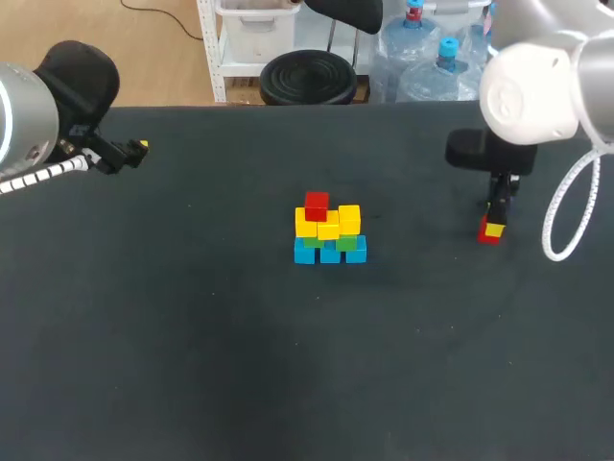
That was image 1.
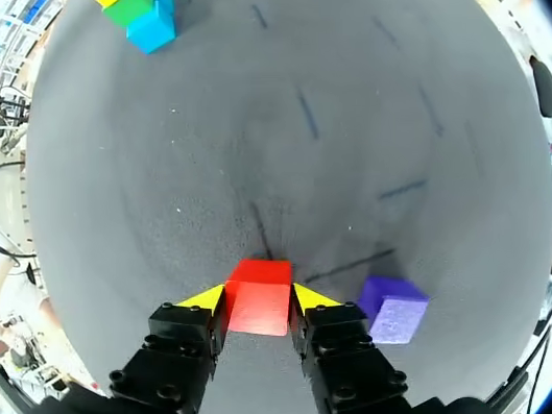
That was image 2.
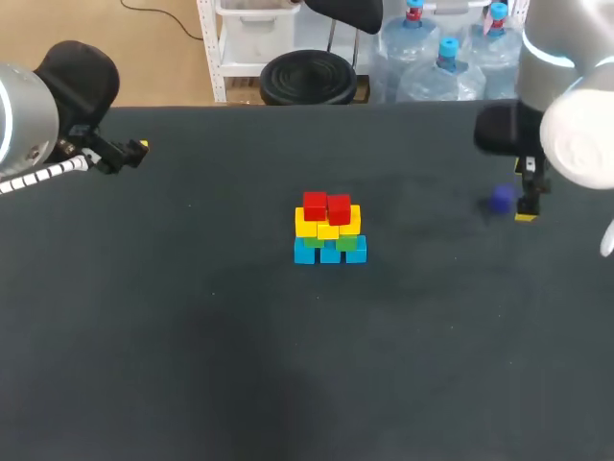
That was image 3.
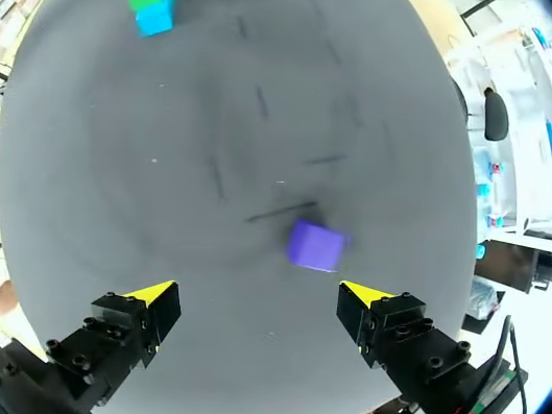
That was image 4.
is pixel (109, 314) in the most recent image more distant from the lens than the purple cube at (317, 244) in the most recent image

no

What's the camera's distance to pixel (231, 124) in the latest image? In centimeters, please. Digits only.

16.3

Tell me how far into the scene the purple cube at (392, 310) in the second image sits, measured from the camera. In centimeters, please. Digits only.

9.1

